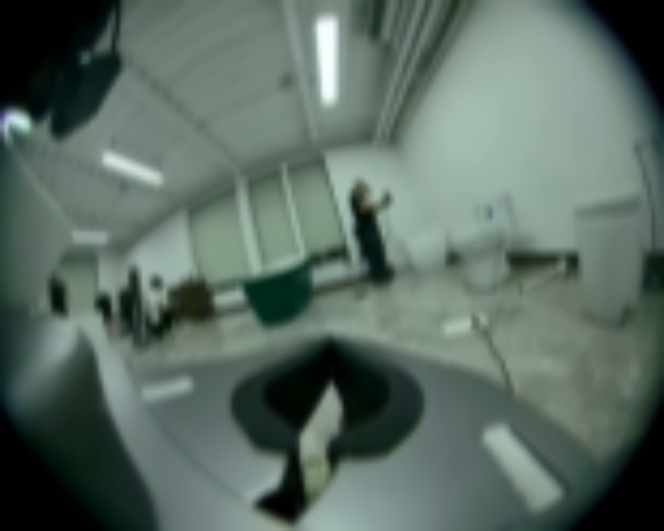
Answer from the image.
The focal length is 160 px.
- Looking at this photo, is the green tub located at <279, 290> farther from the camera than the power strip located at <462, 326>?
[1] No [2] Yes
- 2
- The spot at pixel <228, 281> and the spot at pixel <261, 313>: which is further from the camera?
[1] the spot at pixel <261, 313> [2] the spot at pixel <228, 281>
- 2
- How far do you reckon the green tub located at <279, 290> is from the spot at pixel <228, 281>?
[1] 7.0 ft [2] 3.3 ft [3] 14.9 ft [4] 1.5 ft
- 1
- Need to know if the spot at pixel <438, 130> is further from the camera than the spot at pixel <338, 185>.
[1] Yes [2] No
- 2
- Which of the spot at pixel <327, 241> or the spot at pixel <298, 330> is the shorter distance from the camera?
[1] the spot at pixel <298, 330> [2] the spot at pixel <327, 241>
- 1
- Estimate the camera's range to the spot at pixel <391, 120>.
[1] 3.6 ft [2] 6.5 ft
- 2
